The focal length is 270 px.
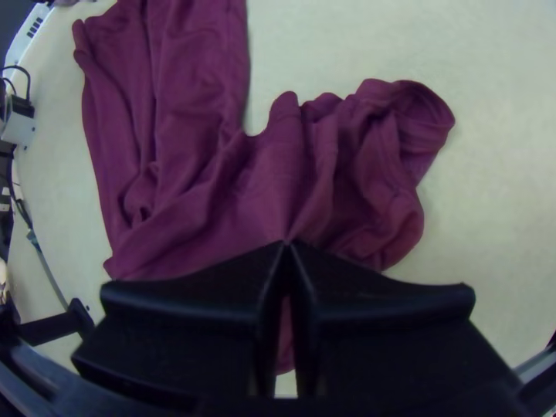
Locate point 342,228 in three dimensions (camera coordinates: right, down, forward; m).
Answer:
(0.038, 0.013, 0.156)

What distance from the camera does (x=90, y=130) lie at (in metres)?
0.223

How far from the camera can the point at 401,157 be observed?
0.554 feet

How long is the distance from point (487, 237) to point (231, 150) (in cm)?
20.6

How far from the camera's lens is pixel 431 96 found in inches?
5.85

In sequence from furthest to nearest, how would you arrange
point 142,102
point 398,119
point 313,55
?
point 142,102, point 313,55, point 398,119

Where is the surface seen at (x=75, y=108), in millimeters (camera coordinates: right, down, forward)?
(-271, -121, 256)

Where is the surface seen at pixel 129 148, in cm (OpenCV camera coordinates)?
(-13.6, -5.1, 21.1)

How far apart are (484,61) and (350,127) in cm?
16.1

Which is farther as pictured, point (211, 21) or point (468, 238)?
point (211, 21)

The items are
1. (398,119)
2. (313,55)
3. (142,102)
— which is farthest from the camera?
(142,102)

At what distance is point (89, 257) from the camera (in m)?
0.243

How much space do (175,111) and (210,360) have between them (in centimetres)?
20.1

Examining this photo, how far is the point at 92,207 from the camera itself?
24.1cm

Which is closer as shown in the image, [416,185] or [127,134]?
[416,185]

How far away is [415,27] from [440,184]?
0.462 ft

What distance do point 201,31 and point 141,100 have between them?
90 mm

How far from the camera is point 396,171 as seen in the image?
0.150 m

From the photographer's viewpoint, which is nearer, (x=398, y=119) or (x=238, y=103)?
(x=398, y=119)

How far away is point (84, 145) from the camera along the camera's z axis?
0.247 metres

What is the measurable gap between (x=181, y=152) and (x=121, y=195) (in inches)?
2.91

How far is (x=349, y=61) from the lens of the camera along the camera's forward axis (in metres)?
0.183

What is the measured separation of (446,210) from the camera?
0.168 meters
